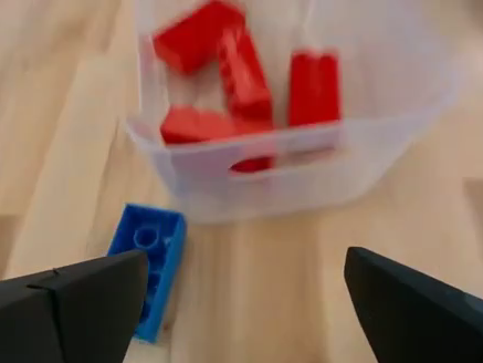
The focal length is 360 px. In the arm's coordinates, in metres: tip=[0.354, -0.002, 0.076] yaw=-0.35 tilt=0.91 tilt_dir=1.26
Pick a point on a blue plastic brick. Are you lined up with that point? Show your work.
Blue plastic brick: pixel (151, 227)
Spot straight below the gripper: (243, 329)
Error right in the image ≈ -0.046 m
Error up in the image ≈ 0.048 m
Image right, in the arm's axes = (cos(yaw), sin(yaw)) = (cos(-0.35), sin(-0.35)) = (0.939, -0.343)
Image up, in the arm's axes = (-sin(yaw), cos(yaw)) = (0.343, 0.939)
Move = error right * image right + error up * image up = -0.046 * (0.939, -0.343) + 0.048 * (0.343, 0.939) = (-0.027, 0.061) m
Target = tip + move = (0.354, -0.002) + (-0.027, 0.061) = (0.327, 0.059) m
Distance to move = sqrt((-0.027)^2 + 0.061^2) = 0.067 m
Lined up (within 0.02 m)? 0.067 >= 0.02, so no
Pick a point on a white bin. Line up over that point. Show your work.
White bin: pixel (388, 27)
Spot straight below the gripper: (243, 329)
Error right in the image ≈ 0.127 m
Error up in the image ≈ 0.229 m
Image right, in the arm's axes = (cos(yaw), sin(yaw)) = (cos(-0.35), sin(-0.35)) = (0.939, -0.343)
Image up, in the arm's axes = (-sin(yaw), cos(yaw)) = (0.343, 0.939)
Move = error right * image right + error up * image up = 0.127 * (0.939, -0.343) + 0.229 * (0.343, 0.939) = (0.198, 0.171) m
Target = tip + move = (0.354, -0.002) + (0.198, 0.171) = (0.552, 0.169) m
Distance to move = sqrt(0.198^2 + 0.171^2) = 0.262 m
Lined up already (within 0.02 m)? 0.262 >= 0.02, so no
